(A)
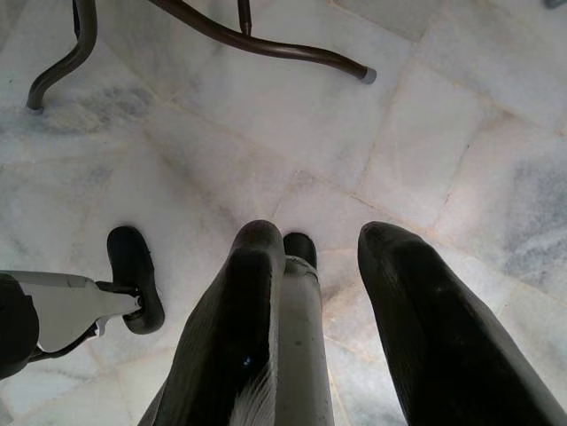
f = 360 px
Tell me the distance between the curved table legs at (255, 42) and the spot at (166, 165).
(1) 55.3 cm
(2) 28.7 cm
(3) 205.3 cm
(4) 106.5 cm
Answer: (2) 28.7 cm
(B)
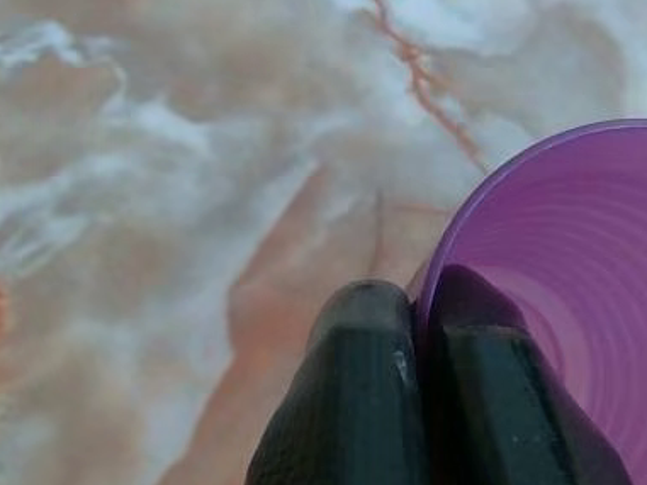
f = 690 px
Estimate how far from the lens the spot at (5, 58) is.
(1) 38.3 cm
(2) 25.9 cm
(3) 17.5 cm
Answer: (2) 25.9 cm
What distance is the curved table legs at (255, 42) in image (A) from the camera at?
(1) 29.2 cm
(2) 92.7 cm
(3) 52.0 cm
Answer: (3) 52.0 cm
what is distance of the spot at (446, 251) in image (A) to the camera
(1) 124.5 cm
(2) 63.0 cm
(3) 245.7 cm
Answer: (2) 63.0 cm
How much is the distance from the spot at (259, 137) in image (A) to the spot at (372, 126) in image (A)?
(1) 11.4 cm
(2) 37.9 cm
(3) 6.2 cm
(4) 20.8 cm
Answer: (4) 20.8 cm
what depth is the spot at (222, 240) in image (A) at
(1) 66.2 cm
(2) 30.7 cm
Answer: (1) 66.2 cm
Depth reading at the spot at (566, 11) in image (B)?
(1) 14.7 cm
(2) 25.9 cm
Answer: (2) 25.9 cm
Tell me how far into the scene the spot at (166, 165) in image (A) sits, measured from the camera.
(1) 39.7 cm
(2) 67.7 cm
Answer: (2) 67.7 cm
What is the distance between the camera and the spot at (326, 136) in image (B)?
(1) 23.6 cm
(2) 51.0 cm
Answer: (1) 23.6 cm
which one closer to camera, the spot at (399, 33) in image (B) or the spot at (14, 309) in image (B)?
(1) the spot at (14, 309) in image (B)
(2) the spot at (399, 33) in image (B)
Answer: (1) the spot at (14, 309) in image (B)
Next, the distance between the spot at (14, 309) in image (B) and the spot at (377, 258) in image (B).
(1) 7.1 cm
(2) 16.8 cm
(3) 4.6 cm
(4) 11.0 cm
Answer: (4) 11.0 cm
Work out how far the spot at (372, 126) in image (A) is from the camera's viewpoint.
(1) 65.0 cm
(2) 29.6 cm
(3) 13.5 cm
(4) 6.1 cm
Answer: (1) 65.0 cm
